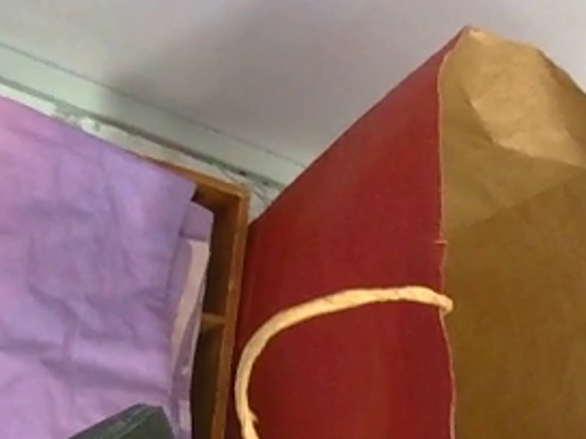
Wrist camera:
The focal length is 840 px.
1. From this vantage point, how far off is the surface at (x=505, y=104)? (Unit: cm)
38.7 cm
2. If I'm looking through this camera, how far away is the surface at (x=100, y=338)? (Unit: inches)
16.2 in
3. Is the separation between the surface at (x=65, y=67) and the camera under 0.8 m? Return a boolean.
True
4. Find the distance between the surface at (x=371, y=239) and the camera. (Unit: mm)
349 mm
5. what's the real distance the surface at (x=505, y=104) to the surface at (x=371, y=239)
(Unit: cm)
9.8 cm
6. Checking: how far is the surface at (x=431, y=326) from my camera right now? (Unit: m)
0.291 m
